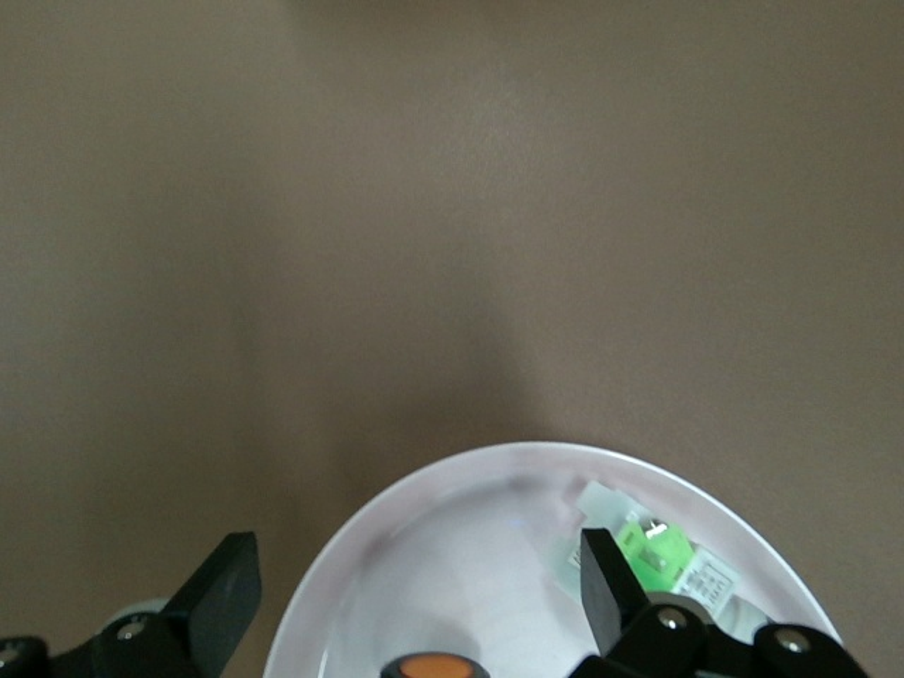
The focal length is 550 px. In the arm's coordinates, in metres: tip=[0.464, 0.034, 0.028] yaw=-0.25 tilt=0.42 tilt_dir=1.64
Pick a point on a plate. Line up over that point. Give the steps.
Plate: pixel (444, 568)
Where the gripper would land: (436, 533)
Error right in the image ≈ 0.002 m
Error up in the image ≈ -0.012 m
Image right, in the arm's axes = (cos(yaw), sin(yaw)) = (cos(-0.25), sin(-0.25)) = (0.969, -0.247)
Image up, in the arm's axes = (-sin(yaw), cos(yaw)) = (0.247, 0.969)
Move = error right × image right + error up × image up = 0.002 × (0.969, -0.247) + (-0.012) × (0.247, 0.969) = (-0.001, -0.012) m
New position = tip + move = (0.464, 0.034) + (-0.001, -0.012) = (0.463, 0.022) m
Distance to move = √((-0.001)² + (-0.012)²) = 0.012 m
Already lined up (within 0.02 m)? 0.012 < 0.02, so yes
